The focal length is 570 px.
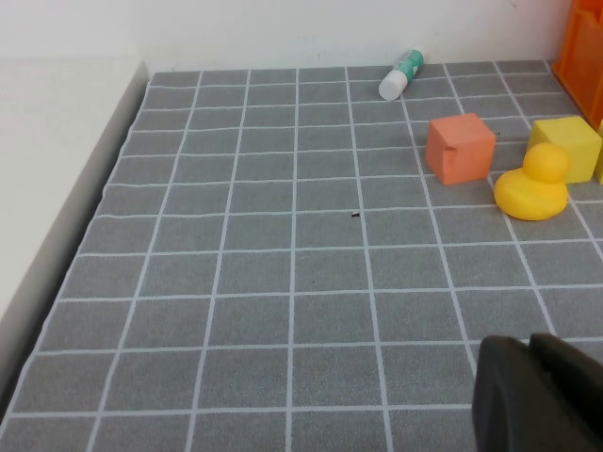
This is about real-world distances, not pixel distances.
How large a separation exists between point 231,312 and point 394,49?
1.157 feet

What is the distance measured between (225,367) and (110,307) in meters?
0.09

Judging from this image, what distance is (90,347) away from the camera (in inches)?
12.69

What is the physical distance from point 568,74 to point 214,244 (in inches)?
14.12

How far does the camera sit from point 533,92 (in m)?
0.51

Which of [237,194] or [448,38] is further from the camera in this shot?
[448,38]

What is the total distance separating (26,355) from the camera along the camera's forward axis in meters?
0.34

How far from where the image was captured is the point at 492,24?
0.55m

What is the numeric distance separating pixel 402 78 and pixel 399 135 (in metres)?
0.07

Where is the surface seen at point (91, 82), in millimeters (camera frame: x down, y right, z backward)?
(-147, -200, -557)

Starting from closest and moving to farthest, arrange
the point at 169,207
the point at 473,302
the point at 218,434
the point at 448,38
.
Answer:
the point at 218,434 < the point at 473,302 < the point at 169,207 < the point at 448,38

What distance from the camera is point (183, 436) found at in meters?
0.28

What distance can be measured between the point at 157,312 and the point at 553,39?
1.502ft

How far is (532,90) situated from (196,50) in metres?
0.33

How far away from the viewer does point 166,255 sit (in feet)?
1.23

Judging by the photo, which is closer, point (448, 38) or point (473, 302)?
point (473, 302)

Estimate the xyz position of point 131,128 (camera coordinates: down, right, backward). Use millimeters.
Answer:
(-93, -147, -505)

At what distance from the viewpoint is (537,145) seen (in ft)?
1.25

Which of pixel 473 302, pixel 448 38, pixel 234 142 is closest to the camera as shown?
pixel 473 302

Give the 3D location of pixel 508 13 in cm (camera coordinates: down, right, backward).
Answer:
(-20.8, 19.8, -54.1)

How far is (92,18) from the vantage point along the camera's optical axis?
0.57 metres

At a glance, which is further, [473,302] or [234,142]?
[234,142]

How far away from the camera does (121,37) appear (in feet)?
1.89
